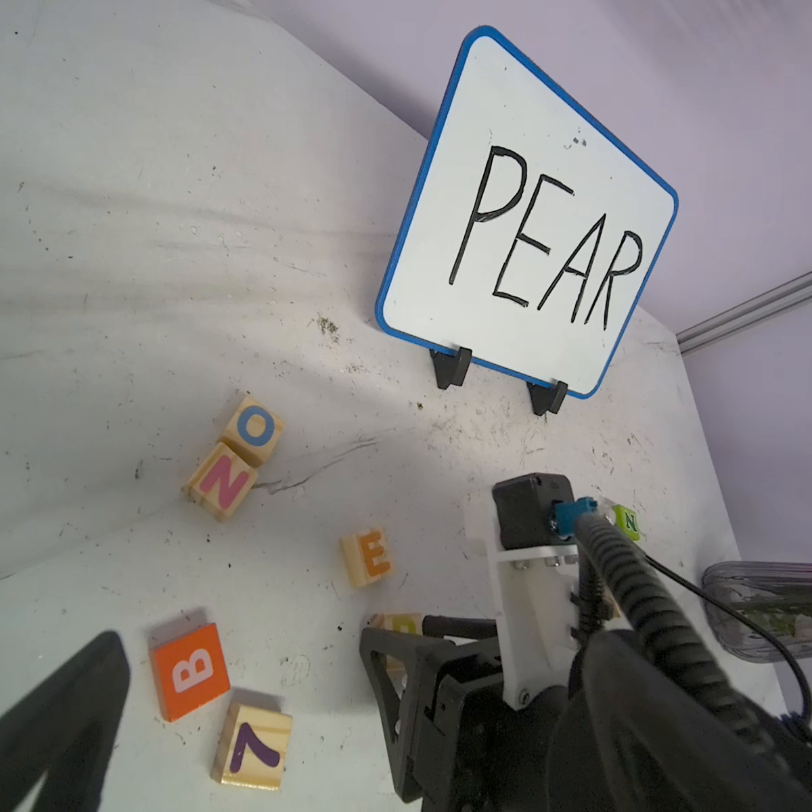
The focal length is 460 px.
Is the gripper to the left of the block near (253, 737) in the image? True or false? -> False
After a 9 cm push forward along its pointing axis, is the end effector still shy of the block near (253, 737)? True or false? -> False
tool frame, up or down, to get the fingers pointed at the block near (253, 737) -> Down
